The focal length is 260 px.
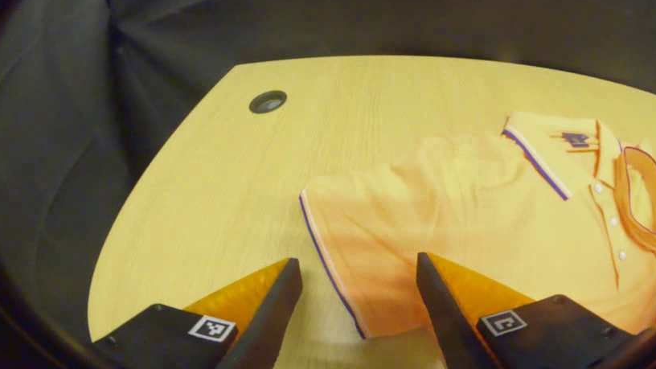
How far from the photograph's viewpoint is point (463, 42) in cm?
32.7

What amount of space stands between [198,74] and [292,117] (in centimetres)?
36.3

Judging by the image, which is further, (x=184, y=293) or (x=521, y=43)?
(x=521, y=43)

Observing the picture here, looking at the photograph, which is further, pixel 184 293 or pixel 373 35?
pixel 373 35

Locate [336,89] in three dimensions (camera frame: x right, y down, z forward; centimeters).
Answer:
(1.0, -15.2, 34.1)

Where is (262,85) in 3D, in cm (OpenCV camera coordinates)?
(-11.2, -18.0, 38.4)

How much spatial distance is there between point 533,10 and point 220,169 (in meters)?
0.569

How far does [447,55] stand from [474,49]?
0.054m

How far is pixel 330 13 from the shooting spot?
0.330 metres

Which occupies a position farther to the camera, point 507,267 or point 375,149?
point 375,149

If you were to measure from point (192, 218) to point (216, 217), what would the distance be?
33 millimetres

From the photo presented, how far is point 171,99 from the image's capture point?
560mm

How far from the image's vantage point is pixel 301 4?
323 millimetres

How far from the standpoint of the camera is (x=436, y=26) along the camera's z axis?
314 millimetres

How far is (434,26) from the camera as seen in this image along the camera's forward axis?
0.315 m

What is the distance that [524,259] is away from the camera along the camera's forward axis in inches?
6.35

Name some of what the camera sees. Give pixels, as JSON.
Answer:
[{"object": "shirt", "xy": [485, 216]}]

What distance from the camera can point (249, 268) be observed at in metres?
0.204
